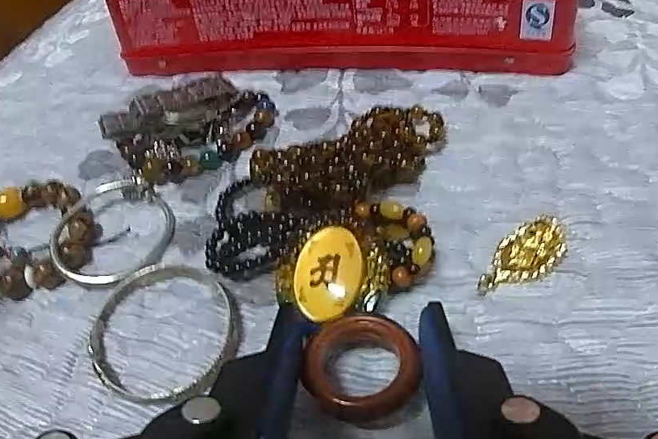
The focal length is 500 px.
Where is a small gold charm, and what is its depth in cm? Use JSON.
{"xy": [535, 246], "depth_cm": 14.4}
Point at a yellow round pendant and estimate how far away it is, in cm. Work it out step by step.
Pixel: (329, 265)
Edge pixels: (293, 274), (364, 274)
Size in pixels = 364 - 293 = 71 px
True size: about 2.1 cm
Depth = focal length * true size / size in pixels = 500 * 2.1 / 71 = 14.8 cm
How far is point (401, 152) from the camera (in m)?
0.17
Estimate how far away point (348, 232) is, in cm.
14.2
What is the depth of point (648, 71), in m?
0.22
